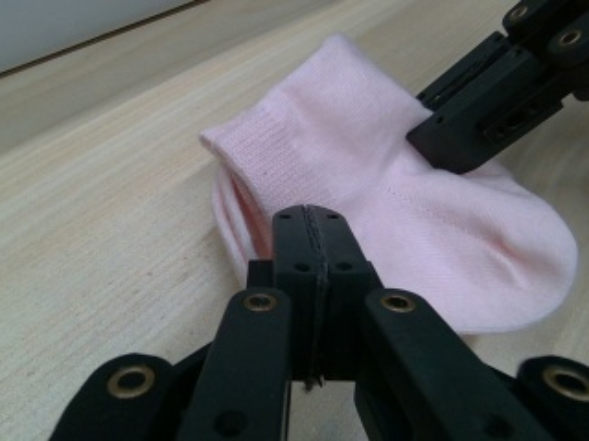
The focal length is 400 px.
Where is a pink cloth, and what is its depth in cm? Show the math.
Position in the image: (466, 243)
Edges: (239, 114), (503, 330)
Size in the image = √((503 - 239)² + (330 - 114)²) = 341 px
Real size ≈ 8.4 cm
Depth = focal length · real size / size in the image = 400 · 8.4 / 341 = 9.9 cm
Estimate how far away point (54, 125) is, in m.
0.151
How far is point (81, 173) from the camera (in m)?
0.139
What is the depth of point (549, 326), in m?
0.121
